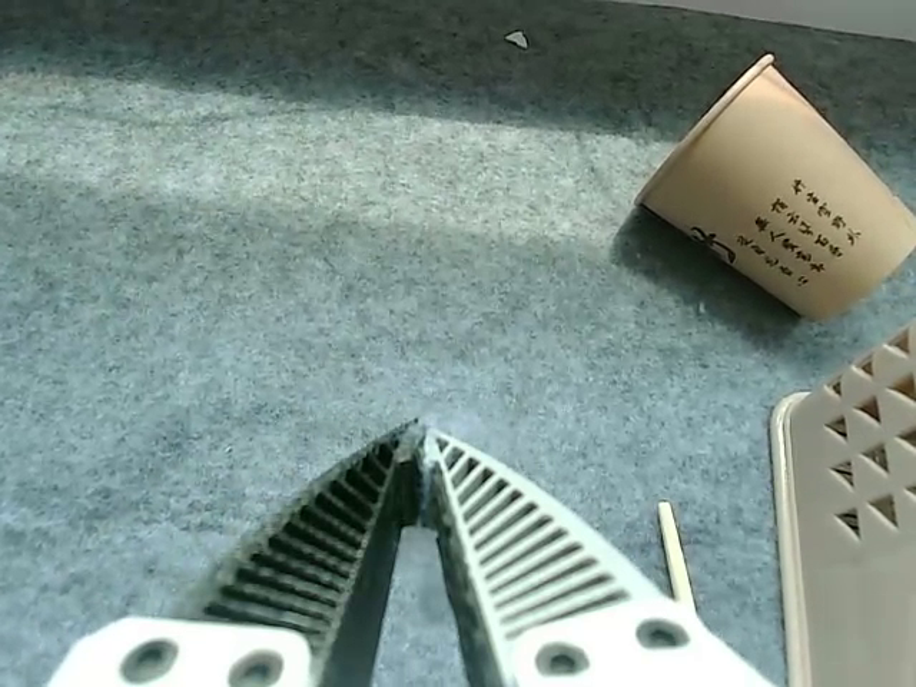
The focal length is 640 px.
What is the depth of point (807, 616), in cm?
20.5
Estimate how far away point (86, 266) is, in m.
0.236
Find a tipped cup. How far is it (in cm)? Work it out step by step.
Position in the image: (780, 193)
Edge pixels: (697, 123), (869, 294)
Span in the image = √((869 − 697)² + (294 − 123)²) = 243 px
Physical span ≈ 8.8 cm
Distance from the camera = focal length × physical span ÷ span in the image = 640 × 8.8 ÷ 243 = 23.2 cm
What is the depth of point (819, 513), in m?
0.209
